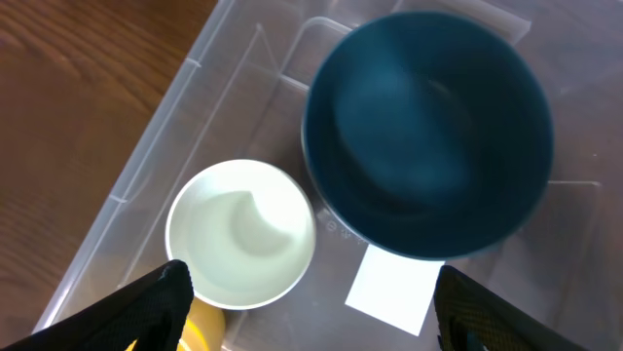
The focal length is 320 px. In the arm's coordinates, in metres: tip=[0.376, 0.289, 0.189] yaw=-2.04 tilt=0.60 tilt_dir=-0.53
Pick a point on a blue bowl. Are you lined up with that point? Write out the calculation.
Blue bowl: pixel (429, 135)
Where the gripper would land if lowered vertically: (303, 264)
Error right in the picture ~ 0.111 m
Error up in the picture ~ 0.100 m
Picture right, in the arm's axes = (cos(yaw), sin(yaw)) = (cos(-2.04), sin(-2.04)) = (-0.452, -0.892)
Picture up, in the arm's axes = (-sin(yaw), cos(yaw)) = (0.892, -0.452)
Move = error right * picture right + error up * picture up = 0.111 * (-0.452, -0.892) + 0.100 * (0.892, -0.452) = (0.039, -0.144) m
New position = tip + move = (0.376, 0.289) + (0.039, -0.144) = (0.415, 0.145) m
Distance to move = sqrt(0.039**2 + (-0.144)**2) = 0.149 m
Lined up (within 0.02 m)? 0.149 >= 0.02, so no
